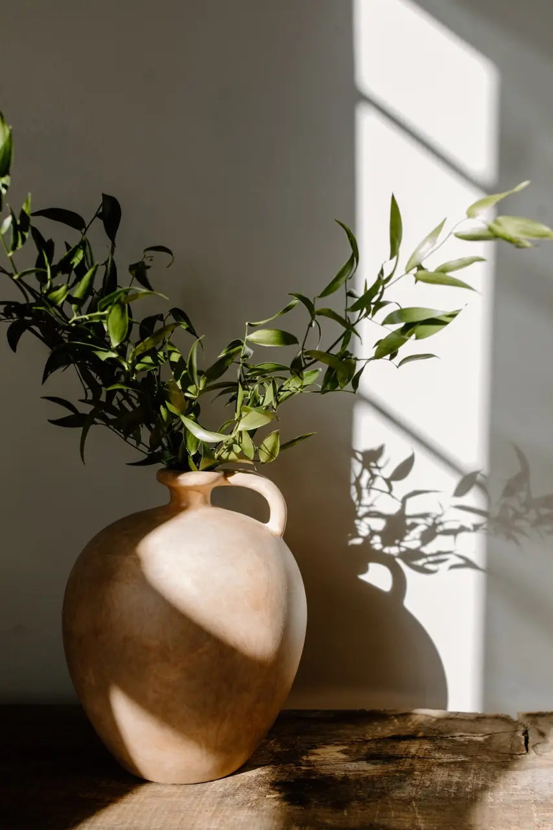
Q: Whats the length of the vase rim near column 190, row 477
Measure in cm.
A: 6.9 cm
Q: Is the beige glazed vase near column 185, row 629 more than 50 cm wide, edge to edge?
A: No
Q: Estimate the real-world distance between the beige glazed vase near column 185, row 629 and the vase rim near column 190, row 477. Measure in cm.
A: 13.8 cm
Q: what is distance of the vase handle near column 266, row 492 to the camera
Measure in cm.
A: 102.6 cm
